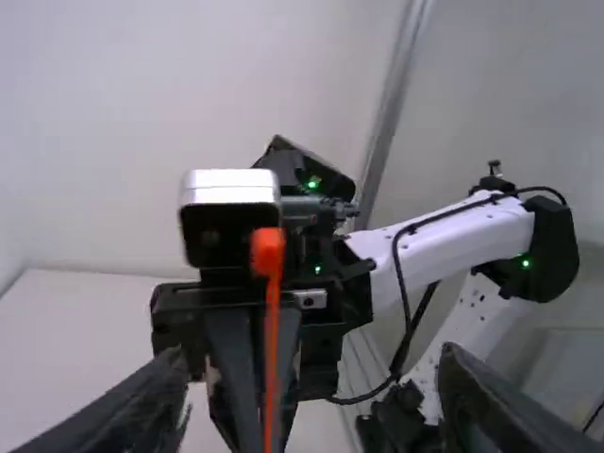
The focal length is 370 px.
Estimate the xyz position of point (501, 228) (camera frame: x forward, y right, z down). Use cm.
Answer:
(35.5, 18.5, -0.1)

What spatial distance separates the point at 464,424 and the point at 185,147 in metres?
0.831

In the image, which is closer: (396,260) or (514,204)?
(396,260)

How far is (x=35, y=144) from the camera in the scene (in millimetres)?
752

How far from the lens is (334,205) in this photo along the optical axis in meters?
0.274

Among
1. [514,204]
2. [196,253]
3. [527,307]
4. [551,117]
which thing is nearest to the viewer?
[196,253]

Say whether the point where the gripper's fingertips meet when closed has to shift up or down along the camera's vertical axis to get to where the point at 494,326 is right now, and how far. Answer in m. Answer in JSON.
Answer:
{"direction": "down", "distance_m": 0.077}

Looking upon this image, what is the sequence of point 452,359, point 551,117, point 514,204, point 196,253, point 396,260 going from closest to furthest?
point 452,359 < point 196,253 < point 396,260 < point 514,204 < point 551,117

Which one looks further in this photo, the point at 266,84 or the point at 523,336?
the point at 523,336

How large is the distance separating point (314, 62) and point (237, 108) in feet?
0.633

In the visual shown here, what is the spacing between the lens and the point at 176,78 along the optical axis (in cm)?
75.2

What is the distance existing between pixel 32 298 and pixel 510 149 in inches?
46.16

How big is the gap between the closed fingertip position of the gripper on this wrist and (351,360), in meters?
0.720

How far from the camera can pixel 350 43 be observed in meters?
0.785

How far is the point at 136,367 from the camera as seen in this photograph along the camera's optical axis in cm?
67.2

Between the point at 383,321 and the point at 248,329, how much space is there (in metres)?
0.895

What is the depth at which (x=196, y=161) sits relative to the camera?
0.835 meters

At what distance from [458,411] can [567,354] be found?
1.656 m

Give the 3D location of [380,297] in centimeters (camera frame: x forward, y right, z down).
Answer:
(32.4, 6.2, 5.9)

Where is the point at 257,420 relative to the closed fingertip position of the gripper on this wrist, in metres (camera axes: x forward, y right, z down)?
(0.044, -0.020, 0.037)

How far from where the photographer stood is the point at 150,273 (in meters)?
0.938

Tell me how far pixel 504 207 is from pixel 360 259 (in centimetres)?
16.4

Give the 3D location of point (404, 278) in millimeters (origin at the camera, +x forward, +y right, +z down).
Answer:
(338, 86, 45)

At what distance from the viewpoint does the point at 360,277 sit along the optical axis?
302 millimetres

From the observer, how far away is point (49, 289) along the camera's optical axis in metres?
0.816

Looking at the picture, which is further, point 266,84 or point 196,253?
point 266,84

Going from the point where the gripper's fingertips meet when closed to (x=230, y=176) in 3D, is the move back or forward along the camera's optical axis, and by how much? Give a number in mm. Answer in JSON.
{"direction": "forward", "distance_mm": 67}
